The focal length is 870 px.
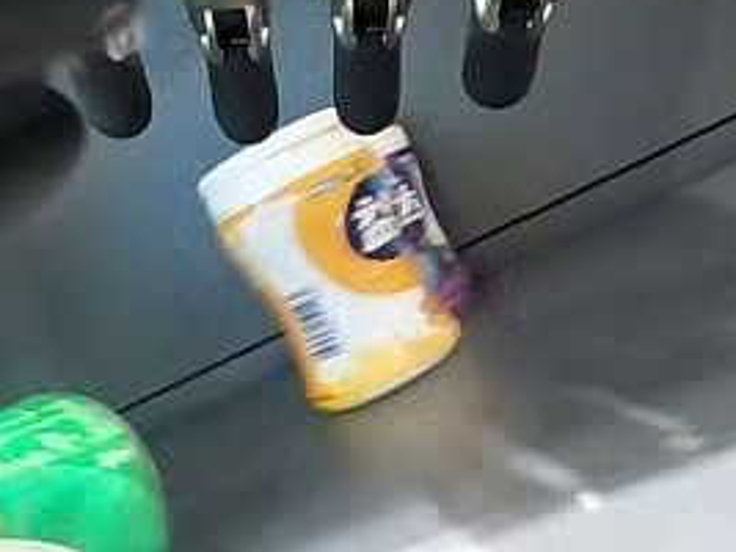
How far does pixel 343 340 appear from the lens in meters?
0.301

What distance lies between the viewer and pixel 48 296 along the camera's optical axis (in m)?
0.467

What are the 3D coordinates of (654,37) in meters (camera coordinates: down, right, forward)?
(-0.112, 0.133, 0.413)

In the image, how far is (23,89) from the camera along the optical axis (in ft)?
0.212

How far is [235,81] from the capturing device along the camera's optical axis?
0.563 ft

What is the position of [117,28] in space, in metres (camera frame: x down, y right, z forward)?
(-0.023, -0.024, 0.078)

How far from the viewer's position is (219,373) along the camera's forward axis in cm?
45.8

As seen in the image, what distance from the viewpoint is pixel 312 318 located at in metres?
0.301

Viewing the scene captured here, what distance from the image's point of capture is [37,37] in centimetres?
6.0

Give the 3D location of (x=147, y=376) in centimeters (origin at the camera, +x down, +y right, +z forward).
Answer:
(5.5, -12.3, 46.7)

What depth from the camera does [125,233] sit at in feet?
1.497

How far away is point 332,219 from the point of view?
0.295 m

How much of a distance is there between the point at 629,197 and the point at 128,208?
25.6 centimetres
